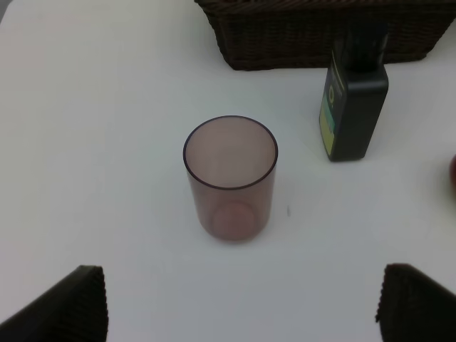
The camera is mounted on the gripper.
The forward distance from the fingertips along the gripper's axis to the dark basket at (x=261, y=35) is 39.1 centimeters.
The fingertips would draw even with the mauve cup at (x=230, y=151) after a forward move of 23.9 centimeters.
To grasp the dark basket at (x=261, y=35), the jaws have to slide right.
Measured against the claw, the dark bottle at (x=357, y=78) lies right.
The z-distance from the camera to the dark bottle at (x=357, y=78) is 35.7 centimeters.
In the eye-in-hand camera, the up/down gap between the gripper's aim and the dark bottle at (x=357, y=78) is 0.8 centimeters up.
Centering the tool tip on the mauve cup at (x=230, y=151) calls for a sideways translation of 0.3 centimeters to the left.
